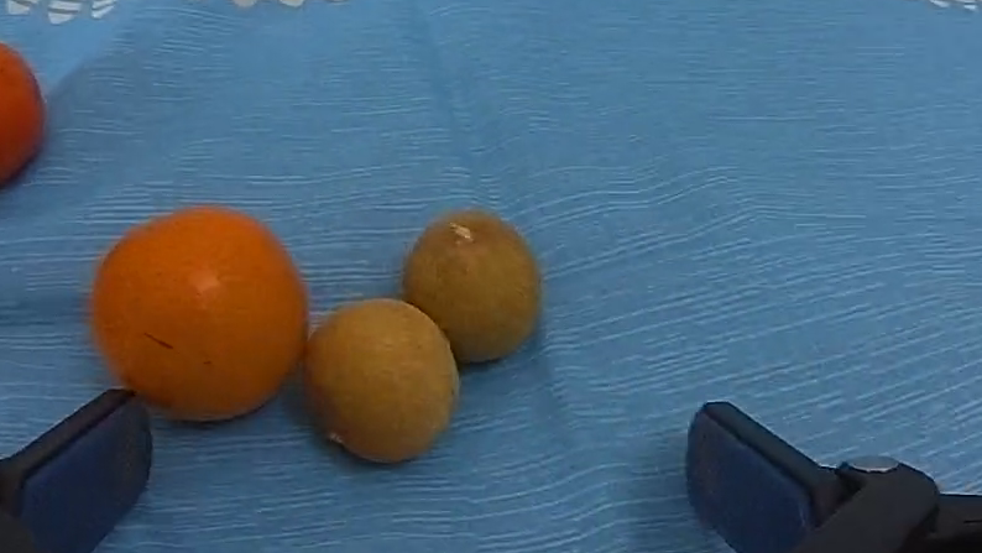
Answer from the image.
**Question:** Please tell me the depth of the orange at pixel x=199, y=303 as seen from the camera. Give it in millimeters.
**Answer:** approx. 140 mm

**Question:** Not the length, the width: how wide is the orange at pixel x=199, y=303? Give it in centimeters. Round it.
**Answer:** approx. 4 cm

